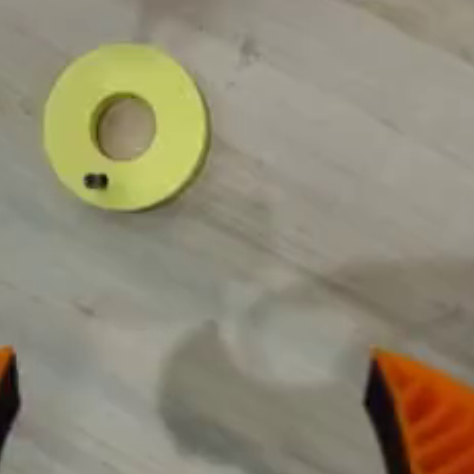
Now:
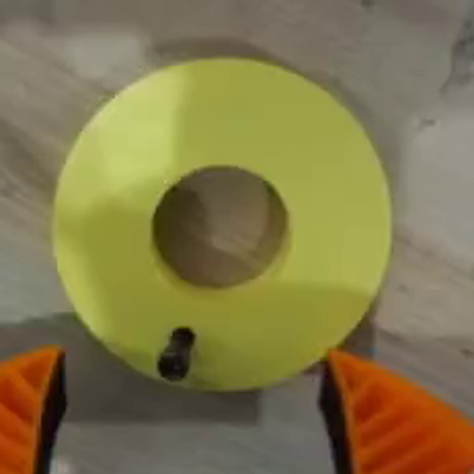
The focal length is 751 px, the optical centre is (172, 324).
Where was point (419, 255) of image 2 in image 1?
[231, 152]
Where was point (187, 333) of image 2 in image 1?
[104, 175]
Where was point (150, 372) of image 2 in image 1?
[85, 197]
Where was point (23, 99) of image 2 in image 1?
[40, 67]
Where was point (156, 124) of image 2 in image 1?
[95, 71]
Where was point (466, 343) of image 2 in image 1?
[256, 202]
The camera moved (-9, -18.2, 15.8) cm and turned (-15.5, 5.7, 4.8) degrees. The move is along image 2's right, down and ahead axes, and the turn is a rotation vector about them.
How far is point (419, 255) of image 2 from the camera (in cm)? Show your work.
Same point in image 1: (231, 152)
Lens distortion: small
Without the rotation = (231, 152) rotated by (15.5, -5.7, -4.8) degrees = (133, -83)
Disparity in y = -83 − 255 = -338 px
Pixels from centre = -83 − 324 = -407 px
Depth = (focal length × move down − pixels from centre × move ahead) / disparity = (751 × (-18.2) − (-407) × 15.8) / (-338) = (-13668.2 − (-6430.6)) / (-338) = -7237.6 / (-338) = 21.4 cm
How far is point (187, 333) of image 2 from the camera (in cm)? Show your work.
Same point in image 1: (104, 175)
Lens distortion: small
Without the rotation = (104, 175) rotated by (15.5, -5.7, -4.8) degrees = (-6, -48)
Disparity in y = -48 − 333 = -381 px
Pixels from centre = -48 − 324 = -372 px
Depth = (focal length × move down − pixels from centre × move ahead) / disparity = (751 × (-18.2) − (-372) × 15.8) / (-381) = (-13668.2 − (-5877.6)) / (-381) = -7790.6 / (-381) = 20.4 cm
